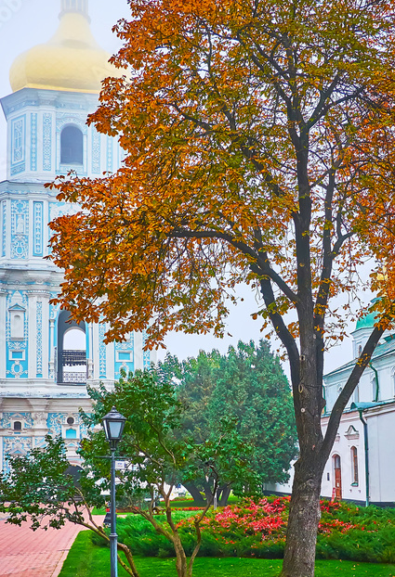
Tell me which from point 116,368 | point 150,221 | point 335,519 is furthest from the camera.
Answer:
point 116,368

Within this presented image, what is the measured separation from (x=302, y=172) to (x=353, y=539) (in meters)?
8.63

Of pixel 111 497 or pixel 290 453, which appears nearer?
pixel 111 497

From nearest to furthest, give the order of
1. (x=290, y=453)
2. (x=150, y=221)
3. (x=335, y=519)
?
(x=150, y=221) < (x=335, y=519) < (x=290, y=453)

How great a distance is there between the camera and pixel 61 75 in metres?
52.4

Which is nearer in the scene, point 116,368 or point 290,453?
point 290,453

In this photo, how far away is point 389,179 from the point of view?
528 inches

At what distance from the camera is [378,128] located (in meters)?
13.2

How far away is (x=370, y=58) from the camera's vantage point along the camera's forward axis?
1277 cm

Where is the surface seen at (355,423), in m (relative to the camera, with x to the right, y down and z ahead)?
(6.97, 5.96, 32.07)

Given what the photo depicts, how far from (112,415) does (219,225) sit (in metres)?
3.81

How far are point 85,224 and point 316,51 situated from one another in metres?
5.01

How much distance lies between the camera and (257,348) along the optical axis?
4515 centimetres

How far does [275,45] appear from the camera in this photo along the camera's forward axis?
43.6 ft

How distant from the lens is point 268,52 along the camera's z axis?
44.5ft

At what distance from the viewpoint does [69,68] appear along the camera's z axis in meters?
52.7

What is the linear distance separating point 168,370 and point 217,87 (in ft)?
138

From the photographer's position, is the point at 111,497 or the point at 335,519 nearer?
the point at 111,497

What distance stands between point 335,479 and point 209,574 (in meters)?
22.0

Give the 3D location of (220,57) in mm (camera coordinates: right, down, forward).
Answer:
(423, -4068, 13428)

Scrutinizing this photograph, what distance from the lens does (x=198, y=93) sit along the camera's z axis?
1289cm

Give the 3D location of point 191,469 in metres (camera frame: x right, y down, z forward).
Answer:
(-0.10, 3.17, 12.78)

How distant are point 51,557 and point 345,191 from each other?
12890 millimetres
